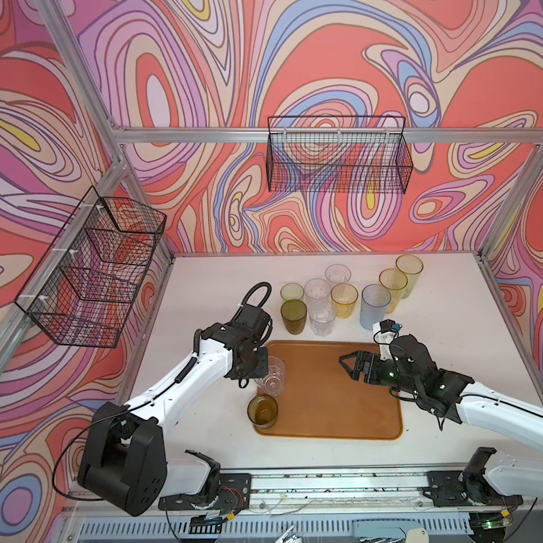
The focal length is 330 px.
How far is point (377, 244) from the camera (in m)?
1.237
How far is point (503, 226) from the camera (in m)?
1.155
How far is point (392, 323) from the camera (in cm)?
76.1
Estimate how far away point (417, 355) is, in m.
0.610
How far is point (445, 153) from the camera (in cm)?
98.6
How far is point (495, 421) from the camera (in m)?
0.534
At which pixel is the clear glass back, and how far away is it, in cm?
(336, 273), 112.5 cm
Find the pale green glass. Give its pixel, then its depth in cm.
(289, 291), 103.8 cm
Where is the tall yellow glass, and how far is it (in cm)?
(395, 280), 104.3 cm
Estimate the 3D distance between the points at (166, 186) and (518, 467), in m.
1.139
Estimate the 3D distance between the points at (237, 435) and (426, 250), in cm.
92.0
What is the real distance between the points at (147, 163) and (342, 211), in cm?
62.2
